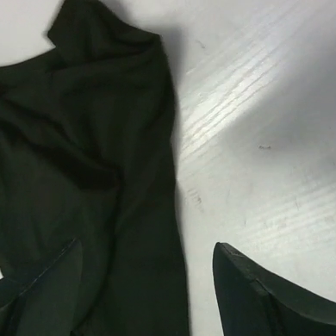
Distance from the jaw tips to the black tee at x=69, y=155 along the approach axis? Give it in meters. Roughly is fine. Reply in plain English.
Ignoring sideways offset, the black tee at x=69, y=155 is ahead of the fingertips along the approach axis by 0.09 meters.
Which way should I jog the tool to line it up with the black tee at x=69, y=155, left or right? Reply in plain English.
The side of the gripper that the black tee at x=69, y=155 is on is the left.
